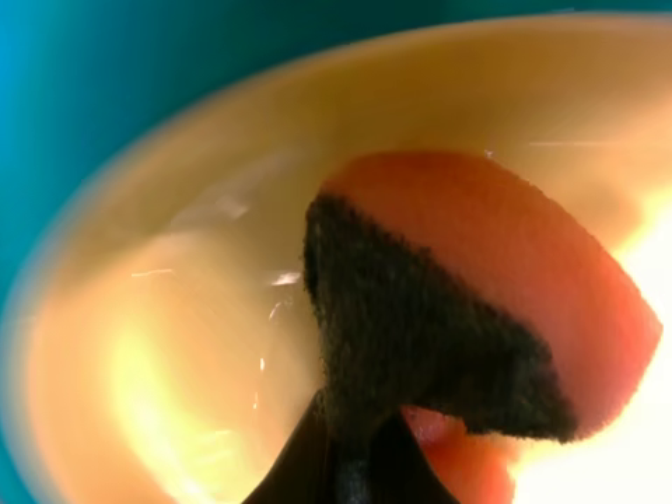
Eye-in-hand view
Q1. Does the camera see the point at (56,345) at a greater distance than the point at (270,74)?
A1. Yes

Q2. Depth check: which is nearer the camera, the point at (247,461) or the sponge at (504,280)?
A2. The sponge at (504,280)

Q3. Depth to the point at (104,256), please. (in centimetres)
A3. 9.0 cm

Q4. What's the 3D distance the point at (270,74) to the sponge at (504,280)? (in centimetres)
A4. 4.8 cm

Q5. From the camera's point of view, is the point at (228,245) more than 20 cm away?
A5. No

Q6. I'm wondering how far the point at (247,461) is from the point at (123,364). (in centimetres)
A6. 3.8 cm

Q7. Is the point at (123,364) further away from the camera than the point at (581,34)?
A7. Yes

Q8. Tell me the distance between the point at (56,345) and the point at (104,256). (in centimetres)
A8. 2.7 cm

